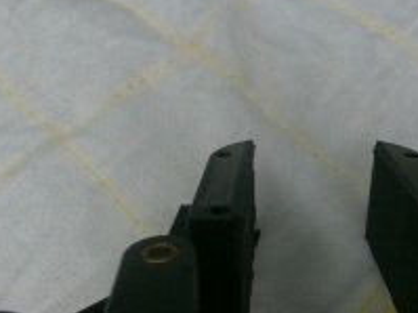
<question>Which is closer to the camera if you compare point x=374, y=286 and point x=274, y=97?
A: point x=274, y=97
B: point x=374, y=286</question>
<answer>B</answer>
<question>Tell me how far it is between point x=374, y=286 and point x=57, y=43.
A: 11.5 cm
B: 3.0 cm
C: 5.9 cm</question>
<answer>A</answer>
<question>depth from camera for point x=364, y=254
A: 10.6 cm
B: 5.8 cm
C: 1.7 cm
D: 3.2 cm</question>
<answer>A</answer>
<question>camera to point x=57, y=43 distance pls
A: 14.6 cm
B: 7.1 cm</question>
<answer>A</answer>
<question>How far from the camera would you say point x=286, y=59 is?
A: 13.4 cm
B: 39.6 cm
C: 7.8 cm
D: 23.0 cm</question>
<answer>A</answer>
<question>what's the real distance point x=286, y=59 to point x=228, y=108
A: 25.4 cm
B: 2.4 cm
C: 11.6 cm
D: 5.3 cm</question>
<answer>B</answer>
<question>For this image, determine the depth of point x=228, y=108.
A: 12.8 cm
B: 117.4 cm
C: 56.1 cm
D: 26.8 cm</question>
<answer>A</answer>
